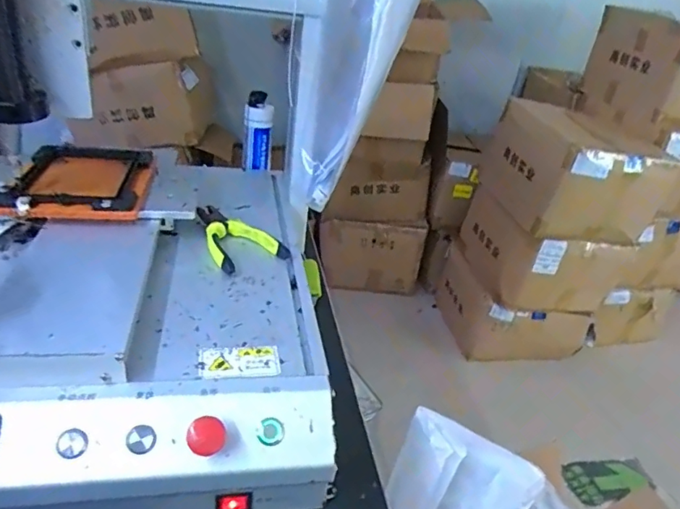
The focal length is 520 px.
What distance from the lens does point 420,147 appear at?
1967 mm

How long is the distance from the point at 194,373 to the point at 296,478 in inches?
4.85

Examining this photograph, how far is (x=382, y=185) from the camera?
211.4 cm

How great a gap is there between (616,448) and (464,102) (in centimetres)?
148.8

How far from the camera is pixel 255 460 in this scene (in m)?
0.42

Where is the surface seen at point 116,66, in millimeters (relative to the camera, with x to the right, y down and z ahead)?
(-800, -670, 1857)

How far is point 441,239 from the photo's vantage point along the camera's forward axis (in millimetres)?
2209

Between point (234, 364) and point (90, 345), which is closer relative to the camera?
point (90, 345)

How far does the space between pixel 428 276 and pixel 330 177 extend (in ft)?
5.24

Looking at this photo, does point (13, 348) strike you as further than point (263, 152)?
No

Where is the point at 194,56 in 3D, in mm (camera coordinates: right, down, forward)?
(-518, -704, 1849)

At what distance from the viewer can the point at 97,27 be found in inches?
67.25

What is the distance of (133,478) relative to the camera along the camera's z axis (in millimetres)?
401

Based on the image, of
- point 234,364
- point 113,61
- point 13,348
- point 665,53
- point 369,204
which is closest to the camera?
point 13,348

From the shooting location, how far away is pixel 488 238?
73.13 inches

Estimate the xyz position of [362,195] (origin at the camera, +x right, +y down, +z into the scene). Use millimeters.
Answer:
(91, -243, 2146)

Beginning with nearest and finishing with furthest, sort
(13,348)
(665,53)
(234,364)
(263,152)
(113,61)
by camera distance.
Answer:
(13,348), (234,364), (263,152), (665,53), (113,61)

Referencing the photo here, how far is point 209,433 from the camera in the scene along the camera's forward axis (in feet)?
1.31

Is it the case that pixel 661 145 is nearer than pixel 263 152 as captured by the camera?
No

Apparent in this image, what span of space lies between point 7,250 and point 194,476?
14.40 inches

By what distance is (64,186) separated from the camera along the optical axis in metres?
0.66

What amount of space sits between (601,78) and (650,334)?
1.02 meters

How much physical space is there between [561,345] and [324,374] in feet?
5.56
